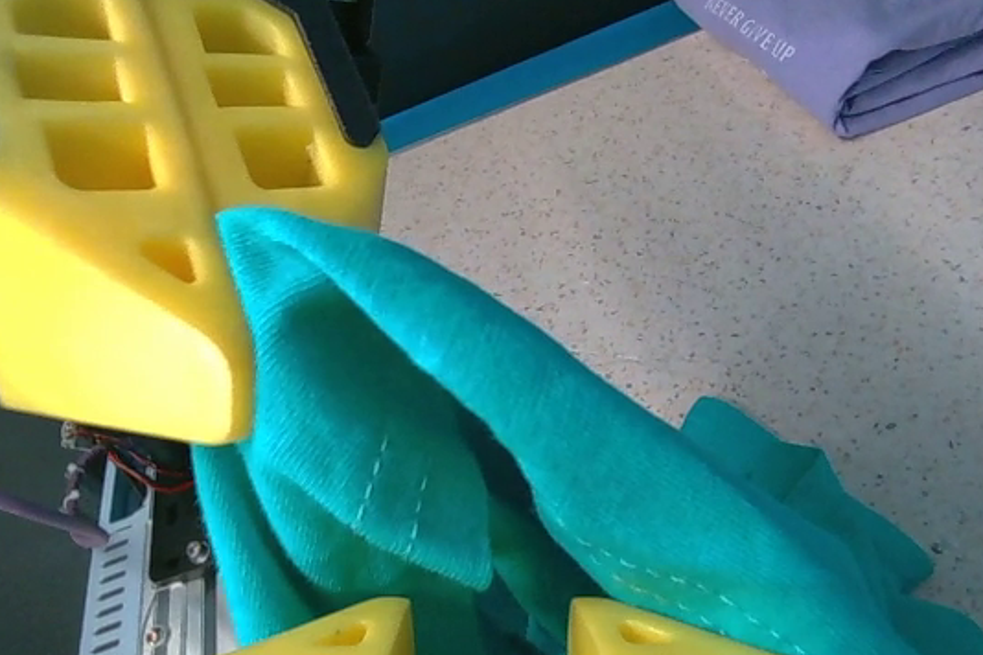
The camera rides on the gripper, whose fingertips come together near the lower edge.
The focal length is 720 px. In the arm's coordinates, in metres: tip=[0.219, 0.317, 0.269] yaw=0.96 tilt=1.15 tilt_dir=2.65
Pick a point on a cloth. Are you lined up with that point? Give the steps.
Cloth: pixel (433, 459)
Where the gripper would land if lowered vertically: (490, 633)
Error right in the picture ≈ -0.001 m
Error up in the picture ≈ 0.013 m
Picture right, in the arm's axes = (cos(yaw), sin(yaw)) = (cos(0.96), sin(0.96)) = (0.574, 0.819)
Picture up, in the arm's axes = (-sin(yaw), cos(yaw)) = (-0.819, 0.574)
Move = error right · picture right + error up · picture up = -0.001 · (0.574, 0.819) + 0.013 · (-0.819, 0.574) = (-0.011, 0.007) m
Goal = tip + move = (0.219, 0.317) + (-0.011, 0.007) = (0.208, 0.324) m
Distance to move = √((-0.011)² + 0.007²) = 0.013 m
Lined up (within 0.02 m)? 0.013 < 0.02, so yes
